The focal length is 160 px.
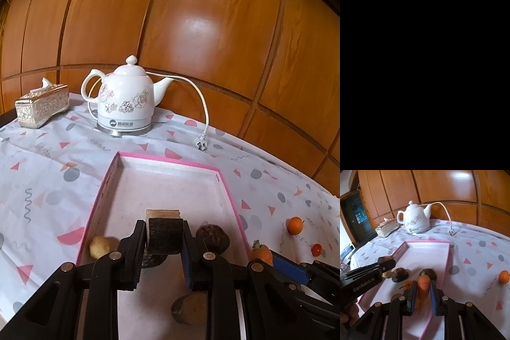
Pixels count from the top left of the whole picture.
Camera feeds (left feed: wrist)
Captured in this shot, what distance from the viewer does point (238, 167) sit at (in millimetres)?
361

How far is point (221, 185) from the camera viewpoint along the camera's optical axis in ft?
0.87

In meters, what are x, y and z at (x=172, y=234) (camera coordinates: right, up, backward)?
(0.002, -0.041, -0.095)

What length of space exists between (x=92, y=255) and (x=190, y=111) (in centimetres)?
46.1

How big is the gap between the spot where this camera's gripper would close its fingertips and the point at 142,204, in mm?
95

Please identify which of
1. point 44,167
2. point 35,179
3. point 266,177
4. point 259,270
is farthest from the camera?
point 266,177

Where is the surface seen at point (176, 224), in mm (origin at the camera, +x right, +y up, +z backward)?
(4, -34, -98)

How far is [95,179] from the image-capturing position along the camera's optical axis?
0.23 metres

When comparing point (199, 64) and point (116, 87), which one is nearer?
point (116, 87)

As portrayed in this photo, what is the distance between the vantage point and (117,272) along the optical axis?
6.3 cm

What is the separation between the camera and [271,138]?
17.78 inches

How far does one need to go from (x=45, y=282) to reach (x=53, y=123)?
461 millimetres

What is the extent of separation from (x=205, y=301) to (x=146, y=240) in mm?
86

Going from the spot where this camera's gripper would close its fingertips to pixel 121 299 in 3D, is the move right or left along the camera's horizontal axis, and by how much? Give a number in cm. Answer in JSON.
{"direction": "left", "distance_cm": 3.8}

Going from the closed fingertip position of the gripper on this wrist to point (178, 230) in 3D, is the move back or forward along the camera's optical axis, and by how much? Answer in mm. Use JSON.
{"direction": "back", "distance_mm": 31}

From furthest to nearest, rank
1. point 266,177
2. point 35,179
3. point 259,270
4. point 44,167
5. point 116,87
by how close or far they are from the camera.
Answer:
point 266,177 → point 116,87 → point 44,167 → point 35,179 → point 259,270

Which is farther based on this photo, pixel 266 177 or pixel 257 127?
pixel 257 127

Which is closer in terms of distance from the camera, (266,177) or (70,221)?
(70,221)

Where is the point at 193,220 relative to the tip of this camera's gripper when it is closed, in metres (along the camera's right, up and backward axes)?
(0.040, -0.025, -0.087)

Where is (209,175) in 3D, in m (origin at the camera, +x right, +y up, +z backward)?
(0.072, -0.010, -0.288)

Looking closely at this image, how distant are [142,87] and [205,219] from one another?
0.983 ft

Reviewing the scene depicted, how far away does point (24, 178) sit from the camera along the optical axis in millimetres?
195

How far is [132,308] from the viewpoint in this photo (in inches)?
4.25

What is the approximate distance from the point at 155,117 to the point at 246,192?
1.062ft

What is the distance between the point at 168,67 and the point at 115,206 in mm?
423

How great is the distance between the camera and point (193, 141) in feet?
1.37

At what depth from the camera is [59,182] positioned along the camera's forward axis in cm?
21.1
